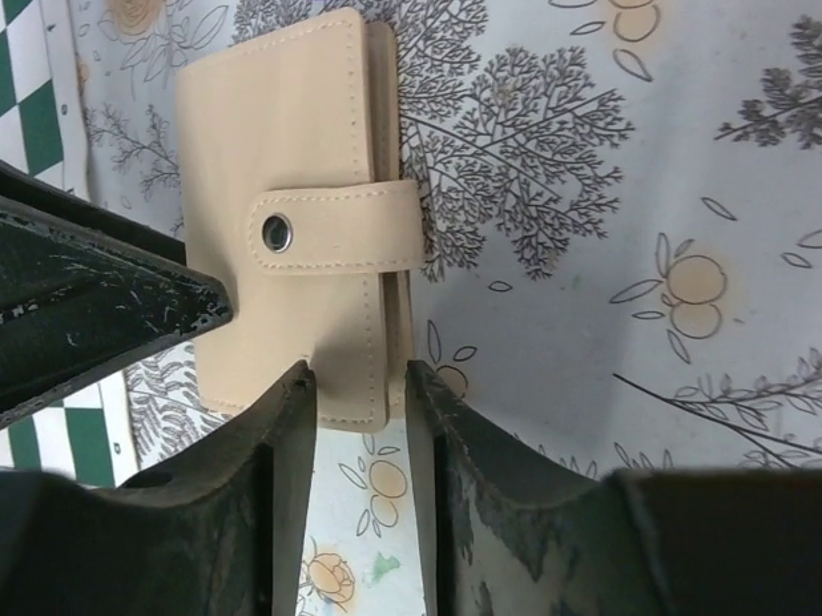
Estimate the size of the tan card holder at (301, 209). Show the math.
True size: about 9.1 cm
Edge pixels: (287, 29), (315, 373)
Apparent size = sqrt((315 - 287)^2 + (373 - 29)^2) = 345 px
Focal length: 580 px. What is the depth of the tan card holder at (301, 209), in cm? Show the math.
Distance = focal length * true size / apparent size = 580 * 9.1 / 345 = 15.3 cm
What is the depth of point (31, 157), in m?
0.271
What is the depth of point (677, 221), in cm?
11.2
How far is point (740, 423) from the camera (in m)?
0.109
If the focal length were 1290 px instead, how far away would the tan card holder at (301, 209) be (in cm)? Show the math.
Distance = focal length * true size / apparent size = 1290 * 9.1 / 345 = 34.0 cm
